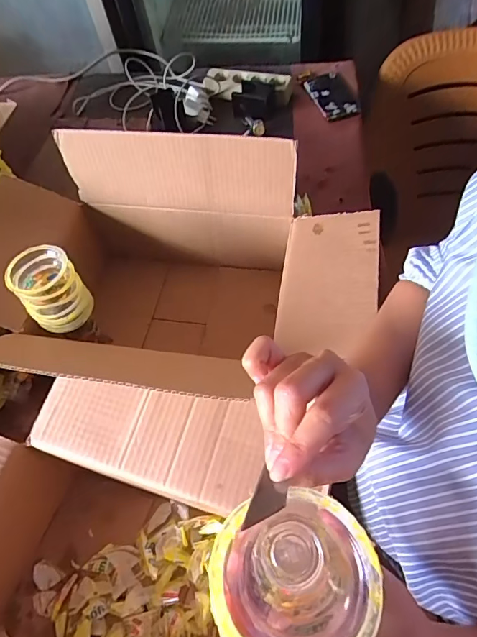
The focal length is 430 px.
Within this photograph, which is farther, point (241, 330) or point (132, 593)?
point (241, 330)

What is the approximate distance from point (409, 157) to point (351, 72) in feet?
0.931

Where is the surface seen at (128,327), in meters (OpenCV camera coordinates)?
(-0.198, 0.016, 0.773)

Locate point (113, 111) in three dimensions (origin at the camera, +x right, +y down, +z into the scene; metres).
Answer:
(-0.298, -0.493, 1.026)

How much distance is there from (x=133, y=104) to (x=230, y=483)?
0.934m

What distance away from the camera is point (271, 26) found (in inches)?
51.13

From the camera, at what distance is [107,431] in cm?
47.4

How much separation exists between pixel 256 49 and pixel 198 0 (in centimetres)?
33.7

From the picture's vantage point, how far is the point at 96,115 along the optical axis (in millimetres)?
1020

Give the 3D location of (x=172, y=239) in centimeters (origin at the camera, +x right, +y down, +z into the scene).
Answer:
(-10.9, -13.2, 71.2)

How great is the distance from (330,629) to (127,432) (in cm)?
32.2

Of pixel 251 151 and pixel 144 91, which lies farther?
pixel 144 91

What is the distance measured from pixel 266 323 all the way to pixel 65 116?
747 mm

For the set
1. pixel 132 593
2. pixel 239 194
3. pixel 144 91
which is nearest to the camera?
pixel 132 593

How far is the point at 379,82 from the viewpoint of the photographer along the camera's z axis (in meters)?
1.083

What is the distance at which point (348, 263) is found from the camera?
1.800 feet

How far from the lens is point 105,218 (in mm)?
698

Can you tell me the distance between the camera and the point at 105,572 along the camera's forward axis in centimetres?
50.8

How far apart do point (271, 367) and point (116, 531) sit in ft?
1.343

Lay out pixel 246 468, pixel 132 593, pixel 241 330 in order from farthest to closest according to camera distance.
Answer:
pixel 241 330
pixel 132 593
pixel 246 468

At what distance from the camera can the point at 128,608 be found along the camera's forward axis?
0.487m

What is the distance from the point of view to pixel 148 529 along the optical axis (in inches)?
21.00

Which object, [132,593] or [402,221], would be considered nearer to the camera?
[132,593]
